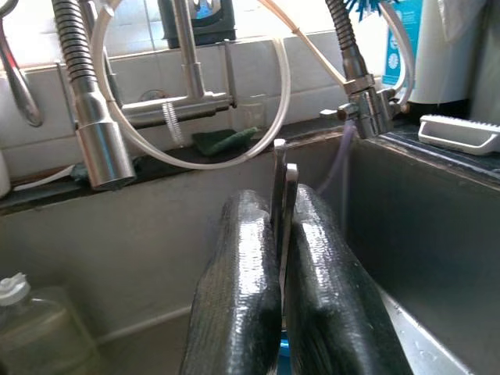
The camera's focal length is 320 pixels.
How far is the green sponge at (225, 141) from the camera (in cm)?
41.3
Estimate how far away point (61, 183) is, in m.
0.356
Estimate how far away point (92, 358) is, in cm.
36.9
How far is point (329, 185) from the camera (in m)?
0.450
